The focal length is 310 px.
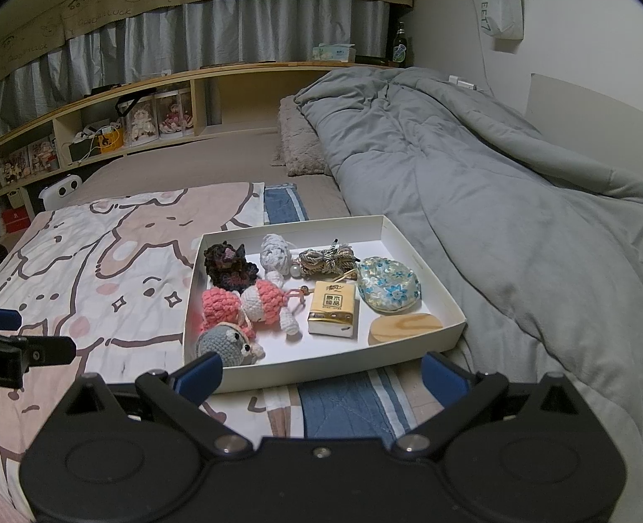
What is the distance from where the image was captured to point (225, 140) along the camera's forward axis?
3.681 ft

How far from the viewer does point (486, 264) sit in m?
0.33

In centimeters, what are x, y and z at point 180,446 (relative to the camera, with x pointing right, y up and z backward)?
(-2.8, -3.7, -4.9)

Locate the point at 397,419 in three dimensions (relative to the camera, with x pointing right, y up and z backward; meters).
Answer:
(0.079, -0.162, -0.283)

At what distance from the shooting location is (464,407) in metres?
0.06

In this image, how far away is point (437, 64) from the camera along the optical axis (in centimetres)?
110.5

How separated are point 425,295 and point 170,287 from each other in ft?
1.26

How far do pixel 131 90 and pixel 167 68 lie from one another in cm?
33.9

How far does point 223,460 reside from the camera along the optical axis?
48 millimetres

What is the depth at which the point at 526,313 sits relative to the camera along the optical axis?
256mm

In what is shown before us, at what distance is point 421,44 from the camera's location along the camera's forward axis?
1171 millimetres

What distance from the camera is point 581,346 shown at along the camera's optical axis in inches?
7.82

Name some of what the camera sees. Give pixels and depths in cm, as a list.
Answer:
- grey crocheted mouse [226,345]: 30.1 cm
- rumpled grey duvet [506,196]: 39.3 cm
- pink-and-white crocheted toy [243,305]: 35.9 cm
- shallow white cardboard tray [409,264]: 45.8 cm

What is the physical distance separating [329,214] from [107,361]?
52.2 cm

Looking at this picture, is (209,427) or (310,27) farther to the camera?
(310,27)

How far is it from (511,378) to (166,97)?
145.6 cm

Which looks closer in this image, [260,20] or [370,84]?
[370,84]

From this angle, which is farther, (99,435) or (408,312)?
(408,312)
